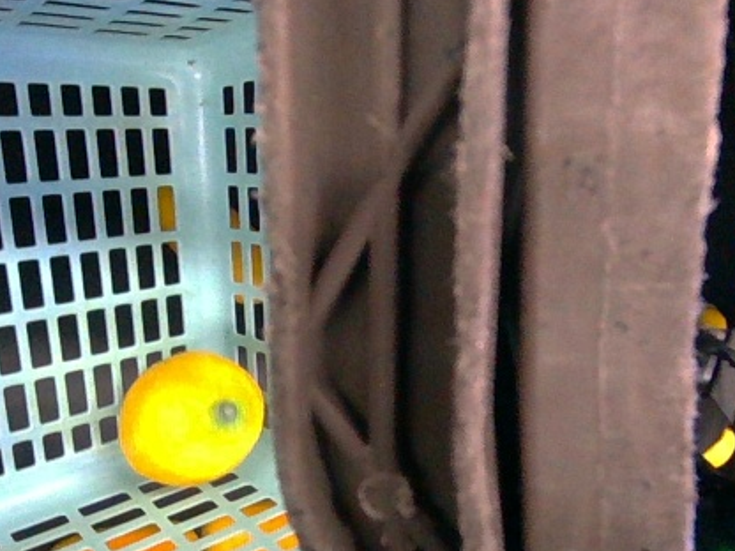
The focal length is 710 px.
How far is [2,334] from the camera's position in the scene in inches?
12.09

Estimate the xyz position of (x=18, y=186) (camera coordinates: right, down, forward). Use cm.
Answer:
(-14.7, -3.7, 30.0)

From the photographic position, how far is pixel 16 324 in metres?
0.308

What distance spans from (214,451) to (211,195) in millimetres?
123

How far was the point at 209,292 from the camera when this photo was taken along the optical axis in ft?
1.177

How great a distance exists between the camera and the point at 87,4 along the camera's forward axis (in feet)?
0.829

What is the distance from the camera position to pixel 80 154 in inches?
12.55

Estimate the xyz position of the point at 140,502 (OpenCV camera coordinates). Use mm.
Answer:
(-108, 107, 325)

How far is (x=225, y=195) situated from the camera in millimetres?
341

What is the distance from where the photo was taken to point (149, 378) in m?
0.323

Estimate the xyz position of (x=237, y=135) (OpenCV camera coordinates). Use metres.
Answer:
(-0.059, -0.064, 0.329)

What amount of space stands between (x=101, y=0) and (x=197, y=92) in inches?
3.75

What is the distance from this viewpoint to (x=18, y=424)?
31.6 cm

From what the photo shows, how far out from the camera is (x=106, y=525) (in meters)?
0.309

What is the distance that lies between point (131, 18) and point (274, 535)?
219 mm

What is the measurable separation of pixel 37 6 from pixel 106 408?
7.17 inches

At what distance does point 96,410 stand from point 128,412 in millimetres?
28

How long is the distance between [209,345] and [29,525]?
11.8 cm
